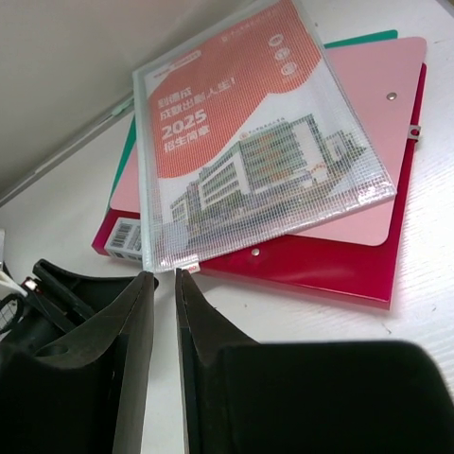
[request] If the photo were rotated 180 degrees, which side would the pink folder at (384, 142) end up on, right or left? Format: JSON
[reply] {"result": "left"}
[request] If a spotlight crossed the photo starting at the left edge, would it light the pink folder at (384, 142) before or after lighting the centre? Format: JSON
[reply] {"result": "after"}
